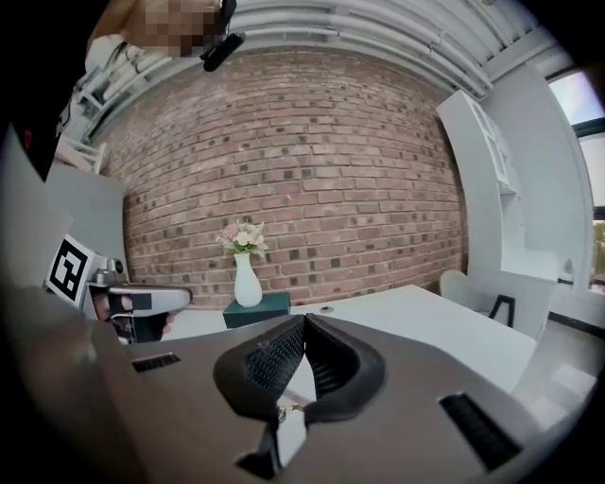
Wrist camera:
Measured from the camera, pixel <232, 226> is 47 centimetres away.
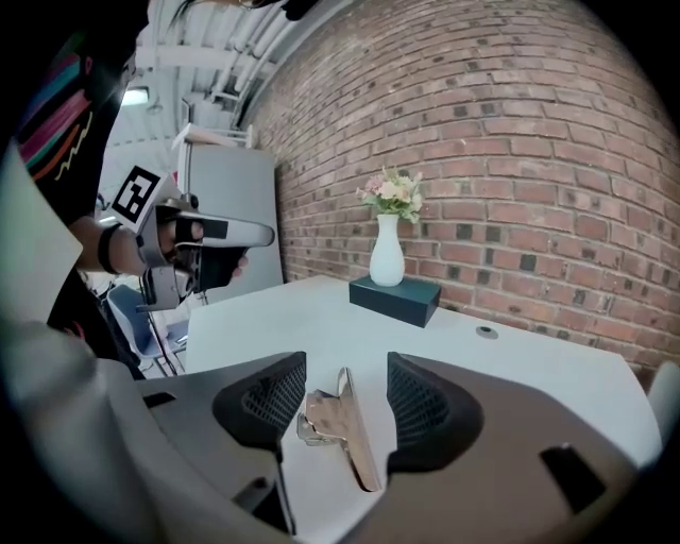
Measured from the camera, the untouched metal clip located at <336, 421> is 15 centimetres away.
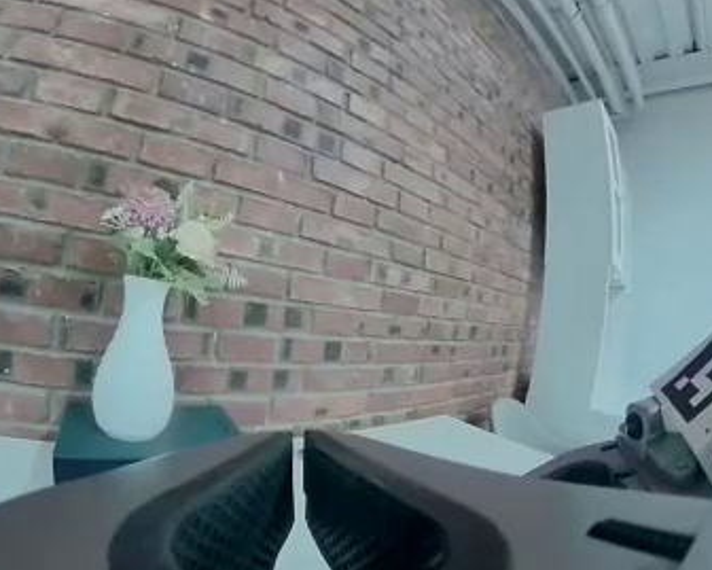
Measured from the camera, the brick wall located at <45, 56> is 28 centimetres away.
